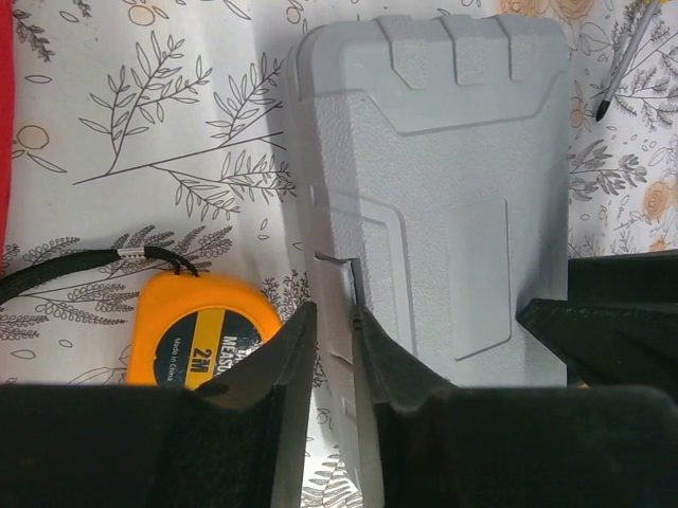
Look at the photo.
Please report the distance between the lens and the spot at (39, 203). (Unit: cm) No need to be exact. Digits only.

14

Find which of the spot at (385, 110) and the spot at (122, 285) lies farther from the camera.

spot at (122, 285)

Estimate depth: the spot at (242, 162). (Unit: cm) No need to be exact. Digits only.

17

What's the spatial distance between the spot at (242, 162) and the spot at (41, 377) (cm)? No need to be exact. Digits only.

11

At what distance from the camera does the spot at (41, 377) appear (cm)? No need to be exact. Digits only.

15

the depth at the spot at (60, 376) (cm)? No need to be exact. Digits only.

15

